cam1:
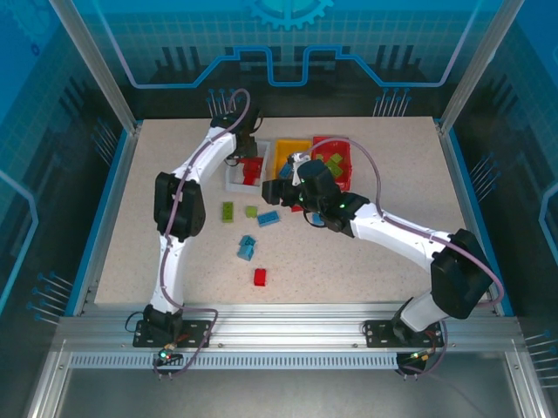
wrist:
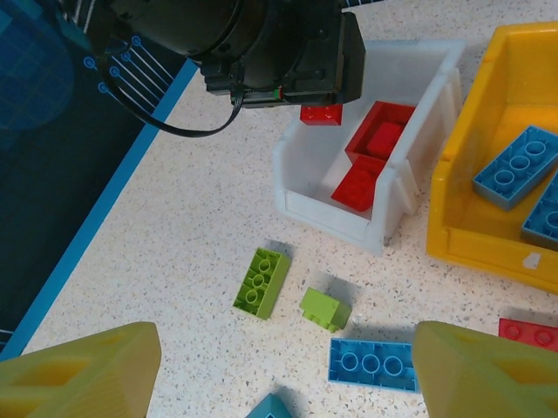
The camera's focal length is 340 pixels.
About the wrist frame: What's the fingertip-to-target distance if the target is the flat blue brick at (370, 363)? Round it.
19 cm
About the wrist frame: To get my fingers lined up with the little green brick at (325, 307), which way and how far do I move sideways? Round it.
right 3 cm
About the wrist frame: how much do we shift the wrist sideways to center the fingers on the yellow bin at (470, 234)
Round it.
right 13 cm
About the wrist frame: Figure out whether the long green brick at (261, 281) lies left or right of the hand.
left
